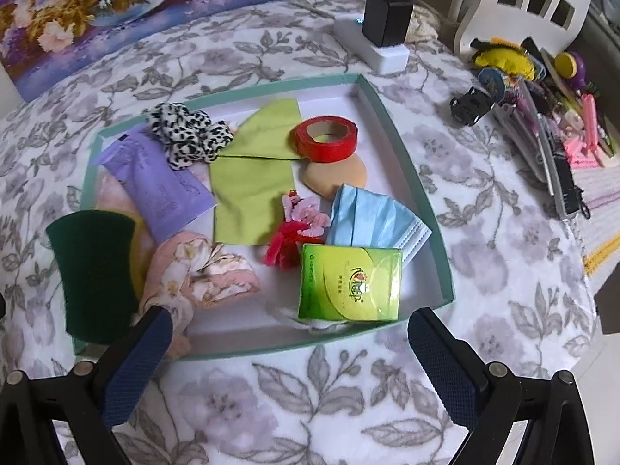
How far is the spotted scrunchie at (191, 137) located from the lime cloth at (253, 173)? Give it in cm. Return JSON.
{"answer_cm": 7.0}

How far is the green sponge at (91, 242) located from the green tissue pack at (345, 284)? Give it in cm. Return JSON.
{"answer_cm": 16.8}

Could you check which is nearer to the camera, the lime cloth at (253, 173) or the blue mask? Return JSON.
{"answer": "blue mask"}

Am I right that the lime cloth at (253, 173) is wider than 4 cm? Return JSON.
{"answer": true}

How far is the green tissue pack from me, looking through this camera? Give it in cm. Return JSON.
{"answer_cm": 16.6}

